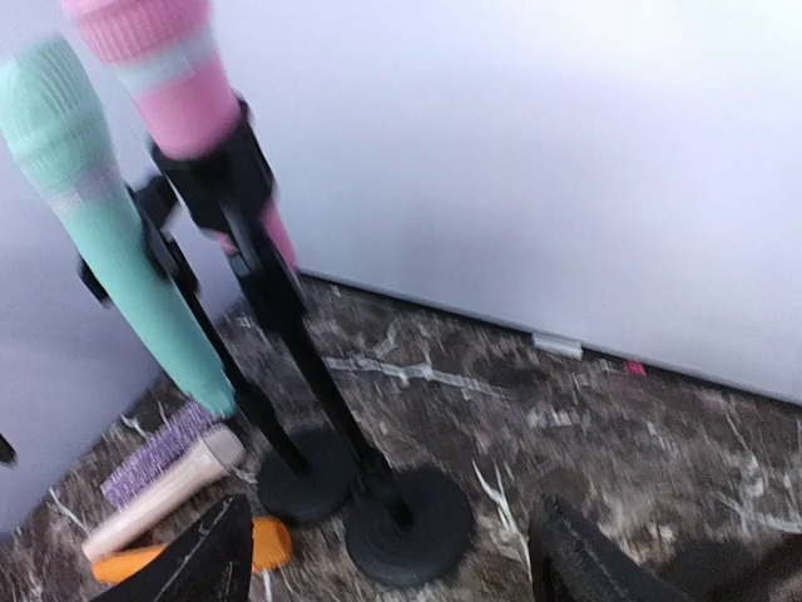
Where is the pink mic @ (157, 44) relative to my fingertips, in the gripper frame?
Left by 6.7 cm, then up by 11.3 cm, then forward by 5.5 cm.
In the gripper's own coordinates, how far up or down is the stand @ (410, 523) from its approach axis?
Down by 22.2 cm.
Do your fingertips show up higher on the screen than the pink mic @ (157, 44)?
No.
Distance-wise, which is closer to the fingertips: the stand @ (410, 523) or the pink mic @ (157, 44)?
The pink mic.
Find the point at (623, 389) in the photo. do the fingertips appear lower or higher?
Lower.
